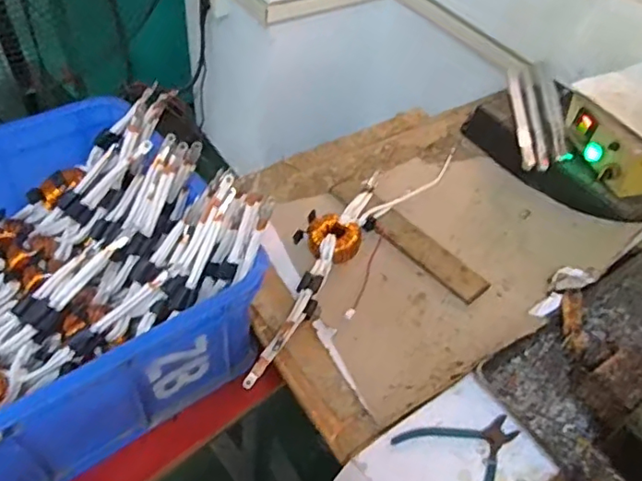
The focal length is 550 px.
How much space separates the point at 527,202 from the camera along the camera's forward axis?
977mm

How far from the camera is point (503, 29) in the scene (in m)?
1.221

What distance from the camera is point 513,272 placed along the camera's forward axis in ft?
2.813

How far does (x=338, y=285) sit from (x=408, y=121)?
440mm

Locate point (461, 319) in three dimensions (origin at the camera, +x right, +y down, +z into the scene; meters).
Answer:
(0.203, 0.114, 0.800)

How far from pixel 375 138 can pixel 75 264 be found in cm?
59.9

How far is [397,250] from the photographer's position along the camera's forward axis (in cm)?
87.9

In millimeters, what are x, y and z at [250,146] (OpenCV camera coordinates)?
(-239, -320, 1880)

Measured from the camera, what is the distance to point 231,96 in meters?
1.808

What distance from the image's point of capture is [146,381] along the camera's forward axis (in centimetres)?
64.9

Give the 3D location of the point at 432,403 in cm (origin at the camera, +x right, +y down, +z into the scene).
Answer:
(13.7, 20.0, 68.2)

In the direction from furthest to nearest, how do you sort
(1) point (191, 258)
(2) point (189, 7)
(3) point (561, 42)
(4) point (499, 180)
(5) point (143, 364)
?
(2) point (189, 7)
(3) point (561, 42)
(4) point (499, 180)
(1) point (191, 258)
(5) point (143, 364)

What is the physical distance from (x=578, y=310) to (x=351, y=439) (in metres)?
0.357

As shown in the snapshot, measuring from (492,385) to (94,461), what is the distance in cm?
49.8

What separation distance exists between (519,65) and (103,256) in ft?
2.979

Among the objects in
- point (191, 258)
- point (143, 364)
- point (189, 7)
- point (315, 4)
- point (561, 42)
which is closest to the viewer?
point (143, 364)

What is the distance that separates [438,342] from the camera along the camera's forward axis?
773 millimetres

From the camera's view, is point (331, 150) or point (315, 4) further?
point (315, 4)

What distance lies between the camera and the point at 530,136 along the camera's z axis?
0.986m

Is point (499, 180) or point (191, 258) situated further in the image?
point (499, 180)

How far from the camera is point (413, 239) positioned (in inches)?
35.29

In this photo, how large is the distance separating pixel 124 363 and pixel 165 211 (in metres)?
0.232

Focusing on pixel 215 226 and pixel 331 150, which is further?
pixel 331 150
